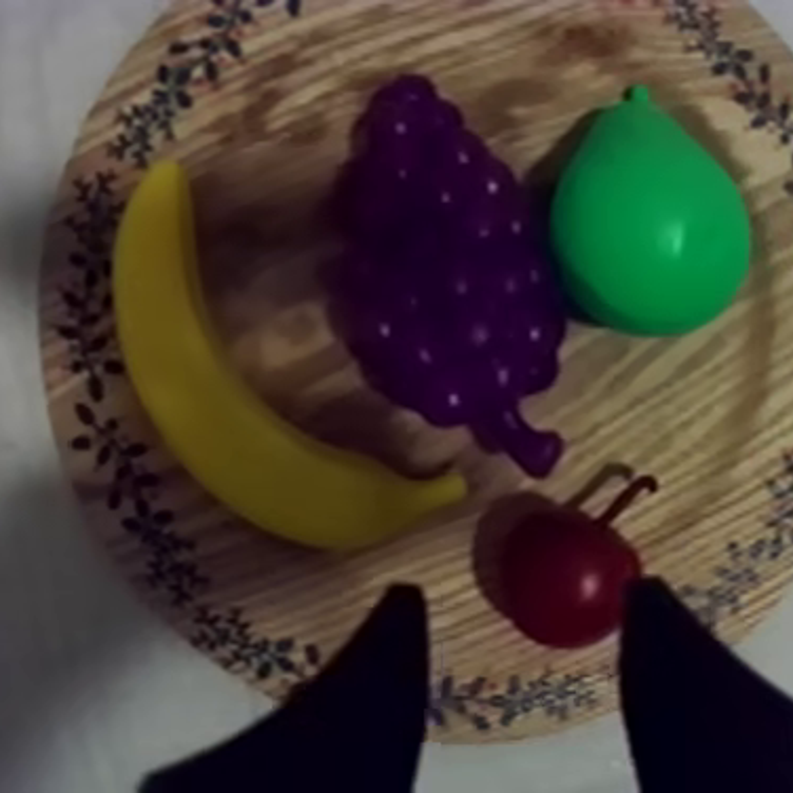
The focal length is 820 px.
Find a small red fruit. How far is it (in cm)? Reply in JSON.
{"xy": [564, 574], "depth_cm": 27.1}
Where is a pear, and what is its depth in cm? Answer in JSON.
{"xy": [648, 220], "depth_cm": 24.5}
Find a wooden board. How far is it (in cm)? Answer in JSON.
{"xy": [762, 454], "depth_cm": 31.1}
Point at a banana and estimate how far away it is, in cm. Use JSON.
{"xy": [222, 401], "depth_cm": 25.1}
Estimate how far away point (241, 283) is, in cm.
28.3
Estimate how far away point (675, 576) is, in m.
0.311
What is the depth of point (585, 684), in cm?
31.0
